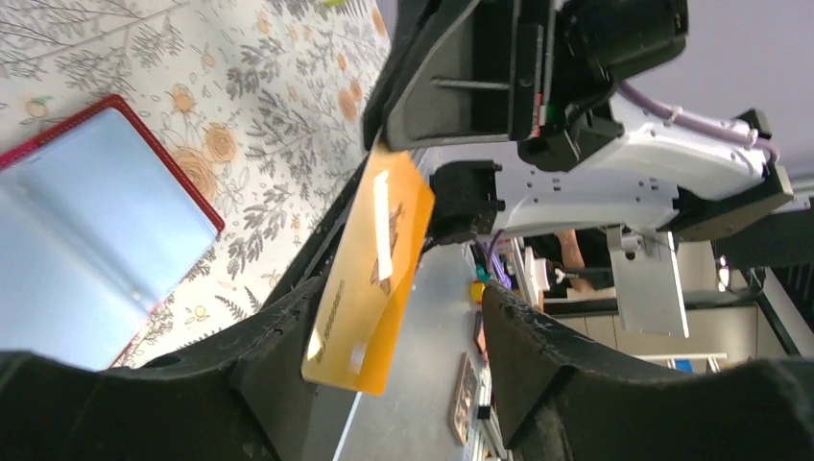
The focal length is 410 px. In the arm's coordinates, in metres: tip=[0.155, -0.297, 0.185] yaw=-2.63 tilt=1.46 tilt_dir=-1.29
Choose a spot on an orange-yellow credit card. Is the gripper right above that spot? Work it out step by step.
Orange-yellow credit card: pixel (360, 312)
Going straight down, the gripper lands at: (385, 289)
Gap right in the image ≈ -0.011 m
Gap up in the image ≈ -0.011 m
Image right, in the arm's axes = (cos(yaw), sin(yaw)) = (cos(-2.63), sin(-2.63)) = (-0.872, -0.490)
Image up, in the arm's axes = (-sin(yaw), cos(yaw)) = (0.490, -0.872)
Move = gap right · image right + gap up · image up = -0.011 · (-0.872, -0.490) + (-0.011) · (0.490, -0.872) = (0.004, 0.015) m
Goal = tip + move = (0.155, -0.297) + (0.004, 0.015) = (0.159, -0.282) m
Distance to move = √(0.004² + 0.015²) = 0.016 m
Lined up (within 0.02 m)? 0.016 < 0.02, so yes
